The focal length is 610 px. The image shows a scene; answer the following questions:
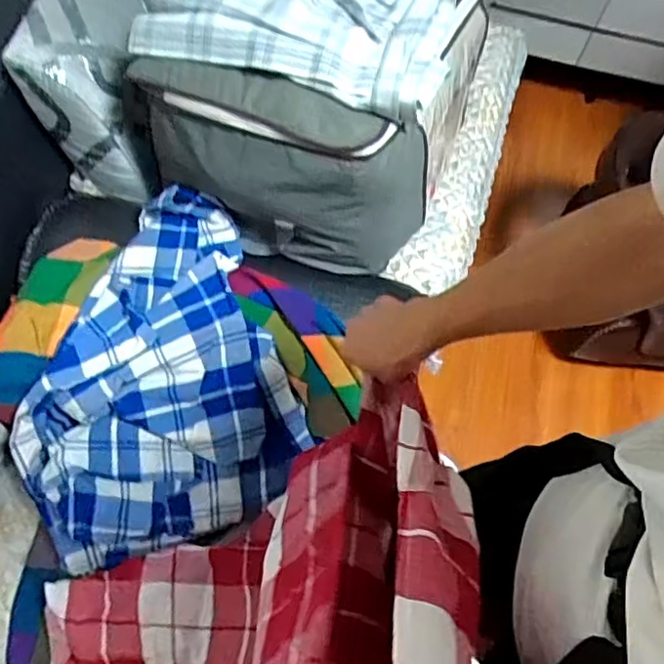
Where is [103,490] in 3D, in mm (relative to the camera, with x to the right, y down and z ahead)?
(-310, 215, 825)

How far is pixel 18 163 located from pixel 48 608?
676 mm

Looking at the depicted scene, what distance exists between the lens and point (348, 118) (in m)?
0.784

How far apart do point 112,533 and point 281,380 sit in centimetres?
30.5

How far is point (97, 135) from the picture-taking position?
94.4 cm

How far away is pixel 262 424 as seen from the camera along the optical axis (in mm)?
866

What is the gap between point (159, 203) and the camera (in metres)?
0.914

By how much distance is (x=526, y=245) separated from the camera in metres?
0.445

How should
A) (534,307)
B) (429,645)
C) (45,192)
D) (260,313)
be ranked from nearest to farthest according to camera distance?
(429,645) → (534,307) → (260,313) → (45,192)

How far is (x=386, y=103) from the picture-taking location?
77.0 cm

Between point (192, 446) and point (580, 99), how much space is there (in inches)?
62.58

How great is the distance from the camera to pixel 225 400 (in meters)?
0.851

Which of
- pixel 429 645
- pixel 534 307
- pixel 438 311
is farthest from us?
pixel 438 311

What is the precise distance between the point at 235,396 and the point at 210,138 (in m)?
0.354

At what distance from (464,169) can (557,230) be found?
2.706ft

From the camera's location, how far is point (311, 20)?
76.8 cm

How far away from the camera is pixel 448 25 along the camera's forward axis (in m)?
0.849

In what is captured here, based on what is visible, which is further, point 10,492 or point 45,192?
point 45,192

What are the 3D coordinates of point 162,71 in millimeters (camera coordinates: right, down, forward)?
(-224, -344, 805)

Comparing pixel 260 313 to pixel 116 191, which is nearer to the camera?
pixel 260 313

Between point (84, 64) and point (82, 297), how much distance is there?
332mm

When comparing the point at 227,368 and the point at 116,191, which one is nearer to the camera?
the point at 227,368

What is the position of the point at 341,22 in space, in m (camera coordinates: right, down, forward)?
(0.012, -0.400, 0.790)
